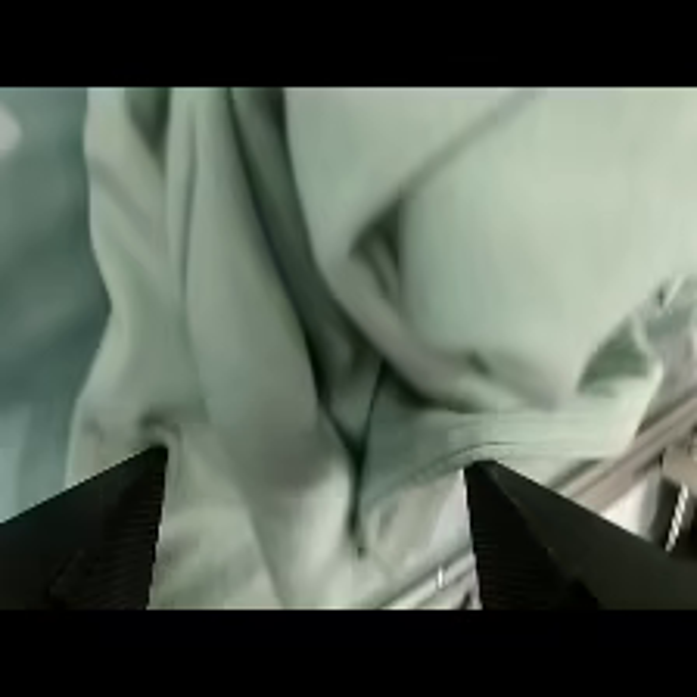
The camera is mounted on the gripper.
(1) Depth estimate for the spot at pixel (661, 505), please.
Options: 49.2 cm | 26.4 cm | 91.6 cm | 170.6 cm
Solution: 49.2 cm
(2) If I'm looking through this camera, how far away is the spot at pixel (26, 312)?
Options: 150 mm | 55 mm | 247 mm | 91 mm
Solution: 150 mm
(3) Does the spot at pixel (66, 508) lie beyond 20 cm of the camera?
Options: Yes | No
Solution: No
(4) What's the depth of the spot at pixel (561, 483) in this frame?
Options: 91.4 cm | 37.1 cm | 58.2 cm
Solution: 37.1 cm
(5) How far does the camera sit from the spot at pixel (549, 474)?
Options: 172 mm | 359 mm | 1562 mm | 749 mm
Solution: 359 mm
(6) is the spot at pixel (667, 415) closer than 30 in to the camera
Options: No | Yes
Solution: Yes
